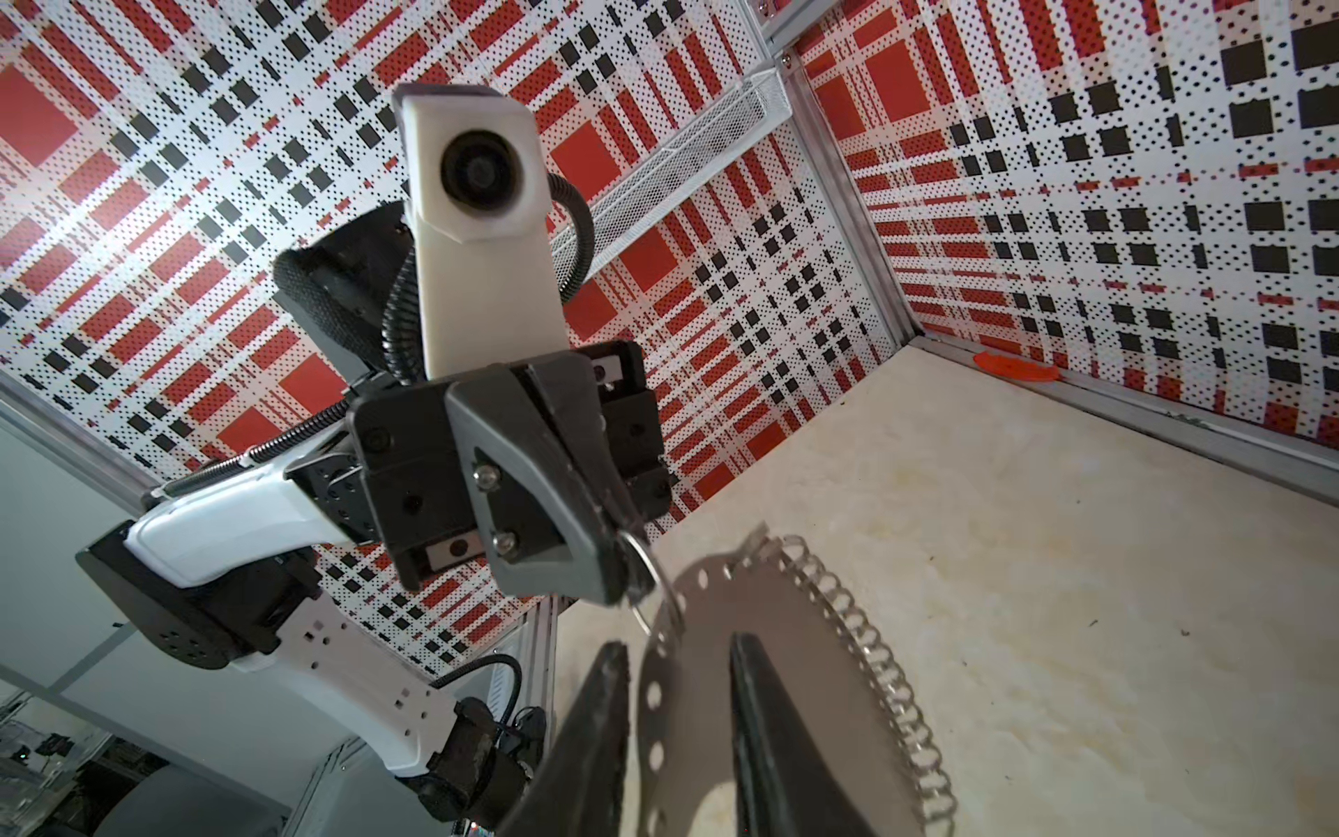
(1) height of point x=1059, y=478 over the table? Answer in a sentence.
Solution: It's 0.0cm up.
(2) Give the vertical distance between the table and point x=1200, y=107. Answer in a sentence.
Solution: It's 24.6cm up.
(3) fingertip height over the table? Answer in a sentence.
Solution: I'd estimate 35.4cm.
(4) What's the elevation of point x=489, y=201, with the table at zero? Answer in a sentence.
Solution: Its height is 44.5cm.
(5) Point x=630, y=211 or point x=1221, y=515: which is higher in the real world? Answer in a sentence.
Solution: It's point x=630, y=211.
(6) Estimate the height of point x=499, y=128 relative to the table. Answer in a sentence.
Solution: Its height is 45.6cm.
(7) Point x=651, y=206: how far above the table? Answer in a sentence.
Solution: It's 38.9cm up.
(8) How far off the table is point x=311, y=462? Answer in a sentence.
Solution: Its height is 42.0cm.
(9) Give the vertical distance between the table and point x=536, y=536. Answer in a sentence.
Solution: It's 36.7cm up.
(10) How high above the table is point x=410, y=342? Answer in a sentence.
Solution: Its height is 43.2cm.
